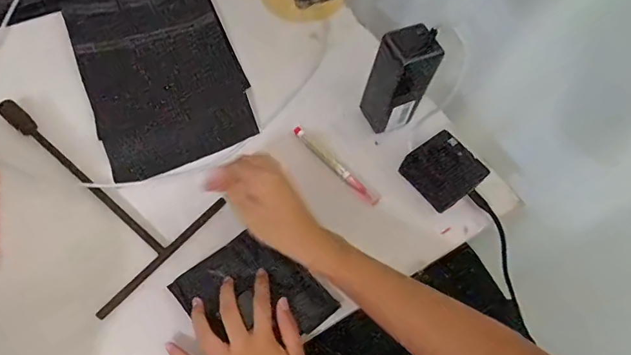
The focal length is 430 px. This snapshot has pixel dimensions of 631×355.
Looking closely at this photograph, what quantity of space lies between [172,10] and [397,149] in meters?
0.378

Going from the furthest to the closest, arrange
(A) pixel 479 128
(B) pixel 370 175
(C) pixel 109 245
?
(A) pixel 479 128 > (B) pixel 370 175 > (C) pixel 109 245

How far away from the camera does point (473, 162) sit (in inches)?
20.54

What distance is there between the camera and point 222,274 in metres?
0.449

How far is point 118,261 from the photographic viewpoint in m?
0.444

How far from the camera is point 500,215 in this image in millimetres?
576

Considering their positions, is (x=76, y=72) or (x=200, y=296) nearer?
(x=200, y=296)

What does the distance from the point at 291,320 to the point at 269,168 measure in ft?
0.494

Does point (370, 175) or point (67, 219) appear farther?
point (370, 175)

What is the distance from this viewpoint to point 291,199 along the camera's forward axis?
0.415 metres

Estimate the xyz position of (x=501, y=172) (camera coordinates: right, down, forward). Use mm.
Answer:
(317, -6, 777)

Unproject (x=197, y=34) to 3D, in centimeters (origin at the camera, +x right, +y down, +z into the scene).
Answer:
(-16.6, -19.7, 59.8)

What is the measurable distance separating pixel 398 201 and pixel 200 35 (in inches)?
13.75

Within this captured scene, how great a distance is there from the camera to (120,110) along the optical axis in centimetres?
53.0

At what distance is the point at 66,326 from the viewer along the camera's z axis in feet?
1.323

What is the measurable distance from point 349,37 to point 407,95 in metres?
0.176

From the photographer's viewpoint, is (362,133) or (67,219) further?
(362,133)

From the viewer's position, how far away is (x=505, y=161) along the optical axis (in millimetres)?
758

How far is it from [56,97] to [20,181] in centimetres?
12.3

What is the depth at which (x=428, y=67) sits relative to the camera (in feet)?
1.627

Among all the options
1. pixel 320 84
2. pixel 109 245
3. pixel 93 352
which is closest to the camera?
pixel 93 352

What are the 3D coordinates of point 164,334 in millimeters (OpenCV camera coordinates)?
(-152, 157, 411)

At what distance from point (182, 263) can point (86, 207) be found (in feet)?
0.439
